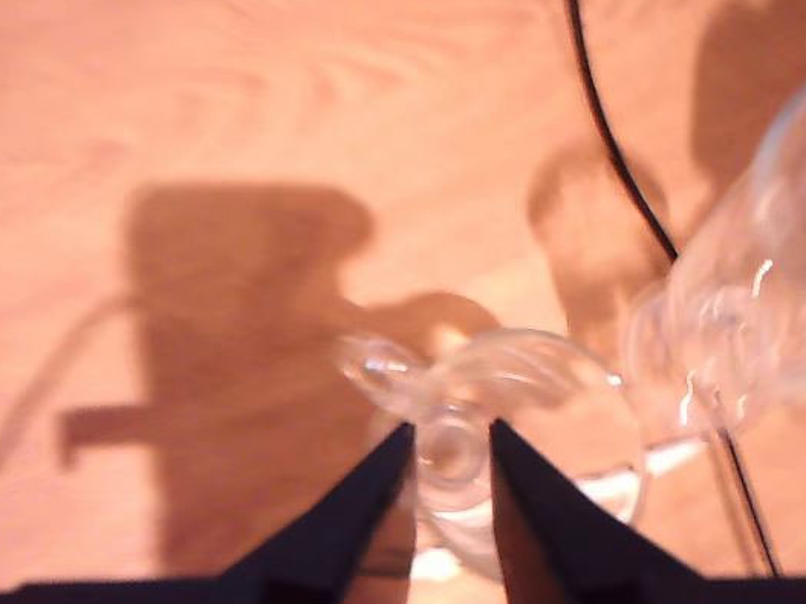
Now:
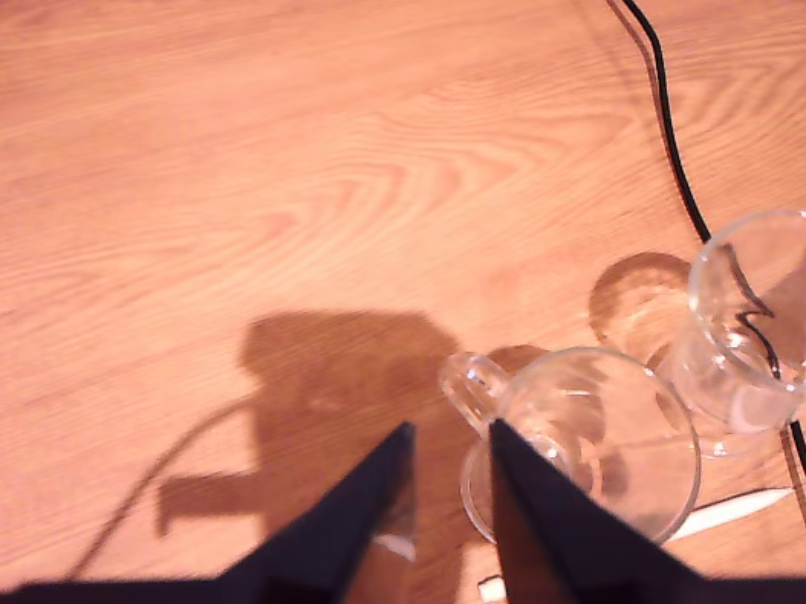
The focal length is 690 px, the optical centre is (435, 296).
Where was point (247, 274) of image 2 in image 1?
[61, 222]
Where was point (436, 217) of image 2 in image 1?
[307, 141]
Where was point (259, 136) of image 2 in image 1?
[63, 34]
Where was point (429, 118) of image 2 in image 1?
[291, 10]
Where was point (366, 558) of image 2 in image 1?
on the gripper
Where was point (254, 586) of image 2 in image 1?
on the gripper
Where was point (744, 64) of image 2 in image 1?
out of view
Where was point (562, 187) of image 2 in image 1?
[457, 100]
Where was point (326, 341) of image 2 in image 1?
[175, 305]
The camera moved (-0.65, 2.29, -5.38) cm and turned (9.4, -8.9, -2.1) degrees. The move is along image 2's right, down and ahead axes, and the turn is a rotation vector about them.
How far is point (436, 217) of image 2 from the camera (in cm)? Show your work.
Match in image 1: (307, 141)
Lens distortion: small
With the camera's turn undone = (307, 141) rotated by (-9.4, 8.9, 2.1) degrees = (421, 256)
Shift in y = 256 - 217 = 39 px
Pixels from centre = 256 - 296 = -40 px
Depth = (focal length * move down - pixels from centre * move ahead) / shift = (690 * 2.29 - (-40) * (-5.38)) / 39 = (1580.1 - 215.2) / 39 = 1364.9 / 39 = 35.0 cm
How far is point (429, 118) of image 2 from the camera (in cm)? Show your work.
Match in image 1: (291, 10)
Lens distortion: small
With the camera's turn undone = (291, 10) rotated by (-9.4, 8.9, 2.1) degrees = (413, 137)
Shift in y = 137 - 118 = 19 px
Pixels from centre = 137 - 296 = -159 px
Depth = (focal length * move down - pixels from centre * move ahead) / shift = (690 * 2.29 - (-159) * (-5.38)) / 19 = (1580.1 - 855.42) / 19 = 724.68 / 19 = 38.1 cm
